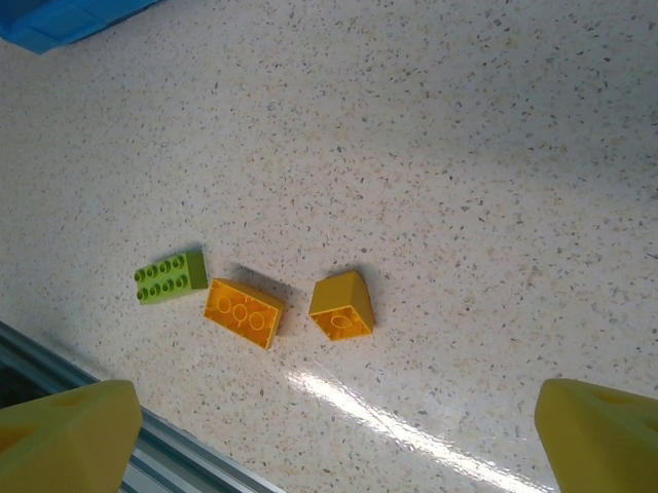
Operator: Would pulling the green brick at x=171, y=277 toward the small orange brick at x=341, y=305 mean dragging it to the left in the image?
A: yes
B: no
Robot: B
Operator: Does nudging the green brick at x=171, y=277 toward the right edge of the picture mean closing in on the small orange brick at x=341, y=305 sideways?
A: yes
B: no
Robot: A
